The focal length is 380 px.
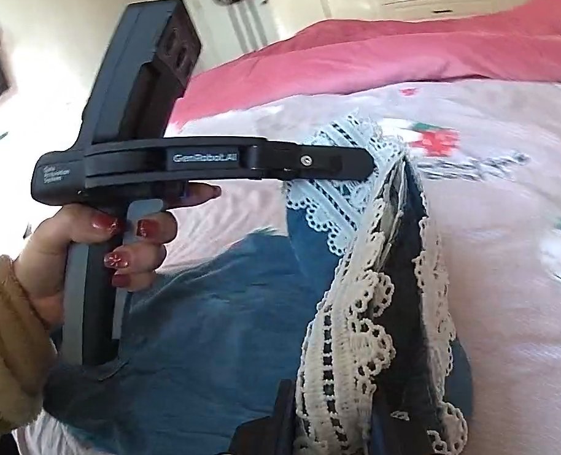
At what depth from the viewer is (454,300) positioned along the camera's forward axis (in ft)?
0.729

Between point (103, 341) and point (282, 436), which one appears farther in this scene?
point (103, 341)

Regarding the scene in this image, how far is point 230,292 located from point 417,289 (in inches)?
7.71

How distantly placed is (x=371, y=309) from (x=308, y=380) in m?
0.032

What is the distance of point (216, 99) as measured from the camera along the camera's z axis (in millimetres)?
964

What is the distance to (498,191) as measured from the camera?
1.045ft

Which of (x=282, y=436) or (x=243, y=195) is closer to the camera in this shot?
(x=282, y=436)

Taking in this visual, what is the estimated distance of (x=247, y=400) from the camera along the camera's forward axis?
20.9 centimetres

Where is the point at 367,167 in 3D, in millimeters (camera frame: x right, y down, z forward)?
(46, -33, 199)

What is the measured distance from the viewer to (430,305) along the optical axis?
5.06 inches

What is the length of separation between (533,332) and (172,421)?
234mm

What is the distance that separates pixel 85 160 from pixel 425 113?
0.513 m

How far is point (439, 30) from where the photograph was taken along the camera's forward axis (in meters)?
1.126

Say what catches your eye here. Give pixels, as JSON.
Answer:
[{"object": "white lace hem", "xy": [353, 338]}]

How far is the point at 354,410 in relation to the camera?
9.6 centimetres

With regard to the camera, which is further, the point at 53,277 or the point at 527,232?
the point at 527,232

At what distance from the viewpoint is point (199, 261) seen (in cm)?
40.4

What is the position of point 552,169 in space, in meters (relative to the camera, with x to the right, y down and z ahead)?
(0.274, -0.074, 0.313)
